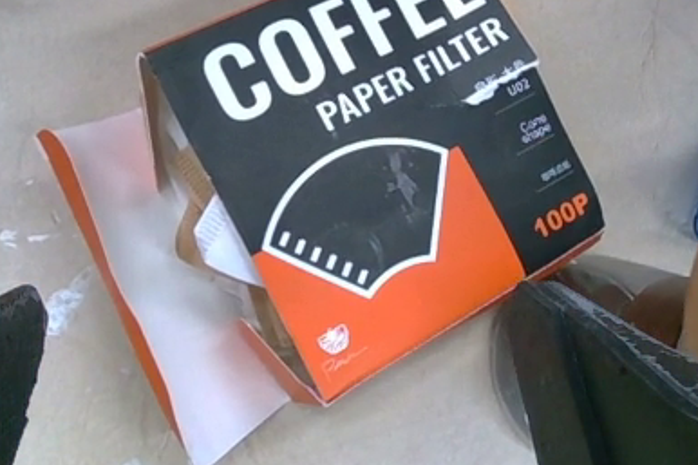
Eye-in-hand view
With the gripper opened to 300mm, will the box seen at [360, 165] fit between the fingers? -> yep
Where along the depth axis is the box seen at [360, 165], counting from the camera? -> approximately 271mm
